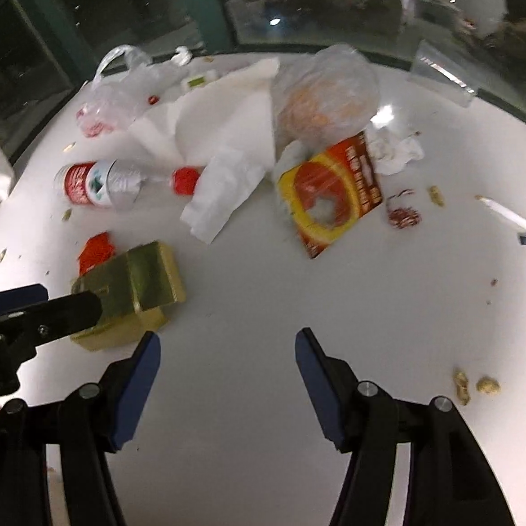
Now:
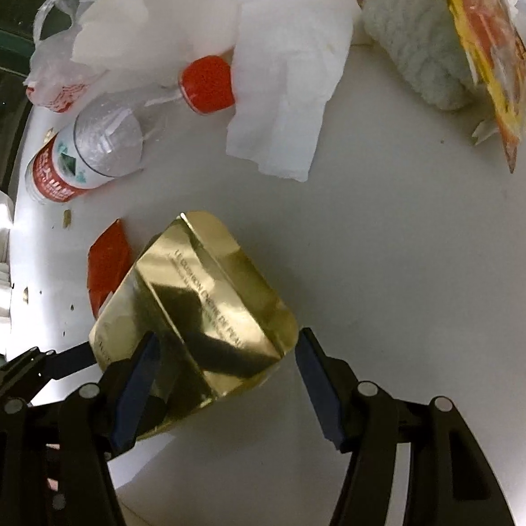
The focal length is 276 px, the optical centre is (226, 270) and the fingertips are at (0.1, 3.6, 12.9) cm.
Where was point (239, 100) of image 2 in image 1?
[195, 194]
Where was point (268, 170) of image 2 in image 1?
[194, 233]
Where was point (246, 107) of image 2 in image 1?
[197, 199]
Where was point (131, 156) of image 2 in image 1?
[129, 199]
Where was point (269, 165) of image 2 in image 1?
[195, 231]
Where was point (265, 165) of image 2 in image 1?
[194, 230]
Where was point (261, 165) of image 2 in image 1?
[192, 229]
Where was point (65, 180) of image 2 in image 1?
[88, 193]
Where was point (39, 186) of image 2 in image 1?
[67, 186]
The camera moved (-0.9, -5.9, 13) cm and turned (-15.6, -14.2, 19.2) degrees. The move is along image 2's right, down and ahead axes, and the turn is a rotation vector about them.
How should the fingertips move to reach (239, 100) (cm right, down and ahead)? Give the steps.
Match in image 1: (195, 194)
Lens distortion: too large to triangulate
Estimated depth: about 11.8 cm
Right of the camera: about 0.7 cm
Down from the camera: about -8.4 cm
From the fingertips = (right, down, depth) - fingertips = (0.7, -8.4, 11.8) - (0.1, 3.6, 12.9) = (0.6, -12.0, -1.1) cm
Would closing now pinch that exact spot? no
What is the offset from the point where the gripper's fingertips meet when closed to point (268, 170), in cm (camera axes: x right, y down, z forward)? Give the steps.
Match in image 1: (194, 233)
Lens distortion: too large to triangulate
Estimated depth: about 12.4 cm
Right of the camera: about 2.0 cm
Down from the camera: about -4.7 cm
From the fingertips = (right, down, depth) - fingertips = (2.0, -4.7, 12.4) - (0.1, 3.6, 12.9) = (1.9, -8.3, -0.5) cm
Would closing now pinch that exact spot? no
